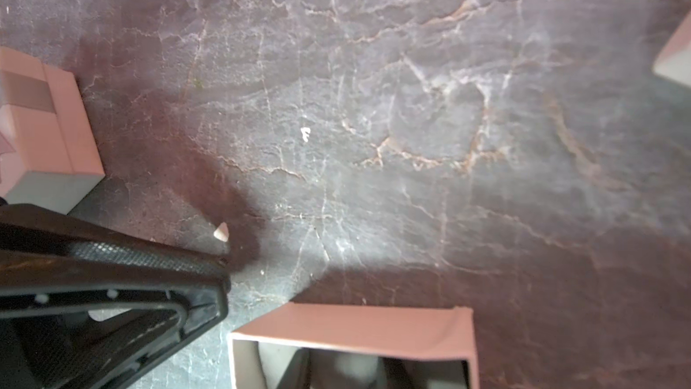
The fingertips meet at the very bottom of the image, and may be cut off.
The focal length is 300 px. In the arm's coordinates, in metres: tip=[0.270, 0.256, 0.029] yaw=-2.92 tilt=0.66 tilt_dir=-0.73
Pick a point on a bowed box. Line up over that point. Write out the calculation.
Bowed box: pixel (52, 169)
Going straight down, the gripper lands at: (361, 345)
Error right in the image ≈ -0.155 m
Error up in the image ≈ 0.066 m
Image right, in the arm's axes = (cos(yaw), sin(yaw)) = (cos(-2.92), sin(-2.92)) = (-0.976, -0.220)
Image up, in the arm's axes = (-sin(yaw), cos(yaw)) = (0.220, -0.976)
Move = error right × image right + error up × image up = -0.155 × (-0.976, -0.220) + 0.066 × (0.220, -0.976) = (0.166, -0.030) m
Target = tip + move = (0.270, 0.256) + (0.166, -0.030) = (0.436, 0.226) m
Length of the move = √(0.166² + (-0.030)²) = 0.169 m
Lined up before the move (within 0.02 m)? 0.169 ≥ 0.02, so no
